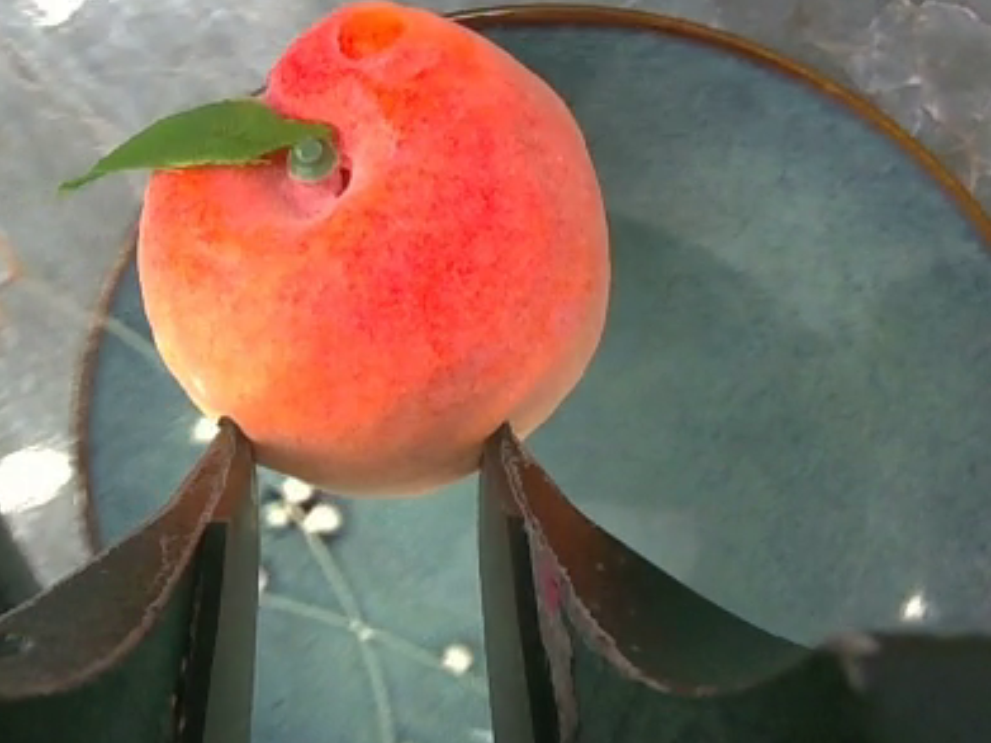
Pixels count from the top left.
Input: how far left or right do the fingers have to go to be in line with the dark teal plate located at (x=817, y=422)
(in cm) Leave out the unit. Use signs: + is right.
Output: 9.4
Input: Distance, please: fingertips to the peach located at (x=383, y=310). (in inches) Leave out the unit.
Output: 1.2
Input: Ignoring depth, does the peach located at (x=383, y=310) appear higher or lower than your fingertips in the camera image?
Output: higher
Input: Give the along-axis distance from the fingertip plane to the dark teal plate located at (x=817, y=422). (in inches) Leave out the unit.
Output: 1.5
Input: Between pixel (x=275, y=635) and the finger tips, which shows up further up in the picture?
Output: the finger tips
